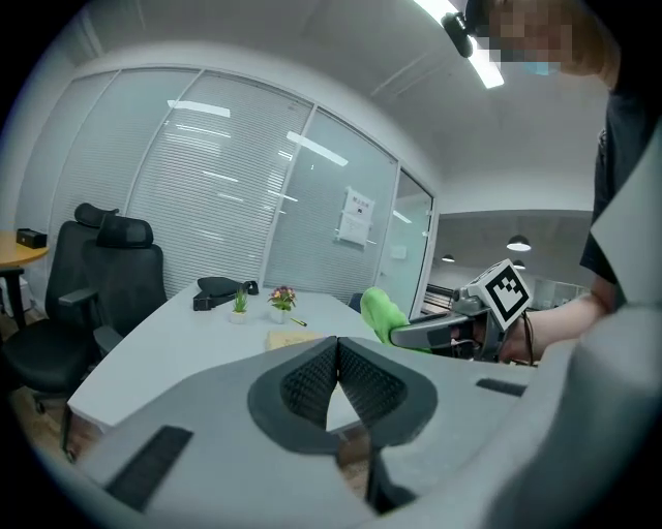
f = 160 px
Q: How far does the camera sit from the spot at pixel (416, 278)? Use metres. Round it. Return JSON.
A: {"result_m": 2.11}
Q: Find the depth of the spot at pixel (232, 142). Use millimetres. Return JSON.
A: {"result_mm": 814}
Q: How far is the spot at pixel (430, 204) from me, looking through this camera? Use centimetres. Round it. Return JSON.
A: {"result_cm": 211}
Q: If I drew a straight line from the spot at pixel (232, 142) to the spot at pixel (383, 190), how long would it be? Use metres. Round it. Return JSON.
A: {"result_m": 1.42}
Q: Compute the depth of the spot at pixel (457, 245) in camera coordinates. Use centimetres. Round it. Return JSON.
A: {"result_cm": 302}
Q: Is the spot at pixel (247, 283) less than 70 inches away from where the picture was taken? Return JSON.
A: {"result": true}
